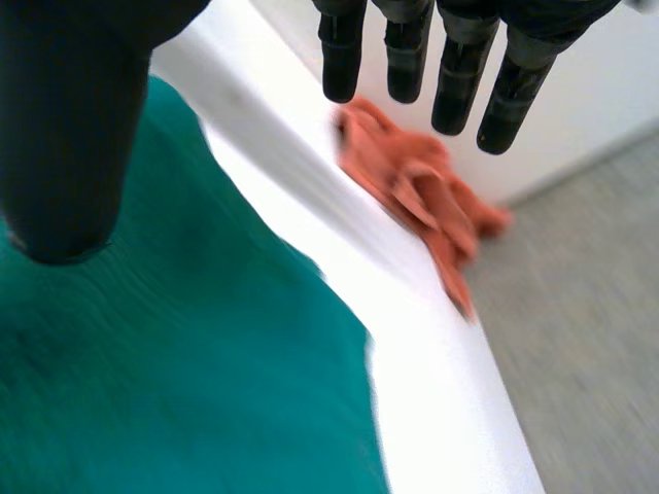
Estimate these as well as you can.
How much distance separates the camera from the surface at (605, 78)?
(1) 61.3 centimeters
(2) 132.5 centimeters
1
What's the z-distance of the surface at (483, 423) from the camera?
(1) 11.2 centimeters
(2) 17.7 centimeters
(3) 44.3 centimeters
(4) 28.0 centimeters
3
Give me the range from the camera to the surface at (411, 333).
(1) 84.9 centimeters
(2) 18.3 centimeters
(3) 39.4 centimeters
3
